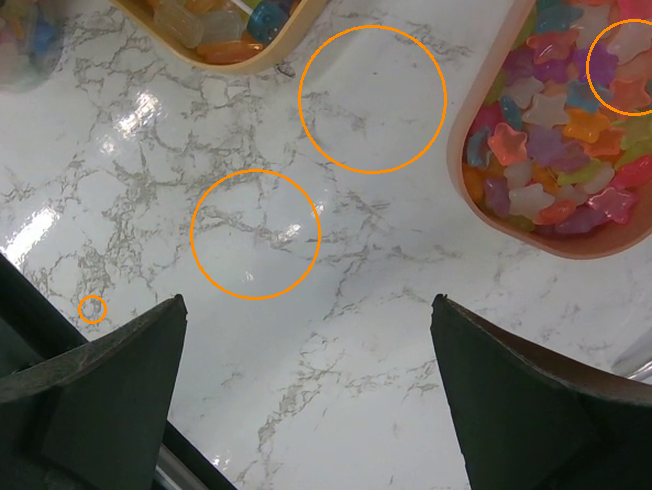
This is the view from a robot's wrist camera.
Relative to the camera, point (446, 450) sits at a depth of 0.298 metres.
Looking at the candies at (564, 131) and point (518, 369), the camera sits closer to point (518, 369).
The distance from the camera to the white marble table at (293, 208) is 0.260 metres.
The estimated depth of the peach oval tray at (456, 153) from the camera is 0.203 metres.
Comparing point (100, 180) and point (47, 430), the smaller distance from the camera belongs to point (47, 430).
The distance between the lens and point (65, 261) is 0.286 metres.
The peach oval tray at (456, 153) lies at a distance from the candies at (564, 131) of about 0.062 metres.
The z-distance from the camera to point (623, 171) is 0.214 metres.
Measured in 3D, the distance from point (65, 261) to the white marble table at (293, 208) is 0.164 metres.
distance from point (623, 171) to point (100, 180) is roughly 0.293 metres
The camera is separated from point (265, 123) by 0.247 metres.
